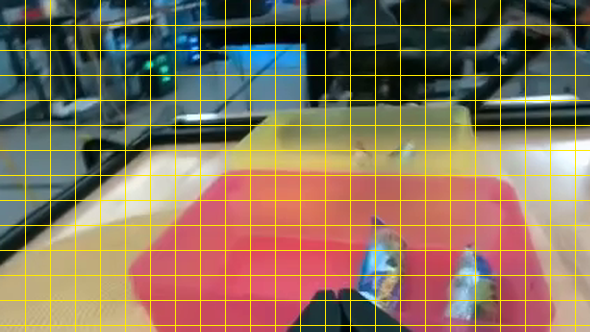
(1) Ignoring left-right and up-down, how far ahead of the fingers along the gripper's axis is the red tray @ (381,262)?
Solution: Around 9.2 inches.
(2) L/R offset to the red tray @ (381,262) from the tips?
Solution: Right by 2.4 inches.
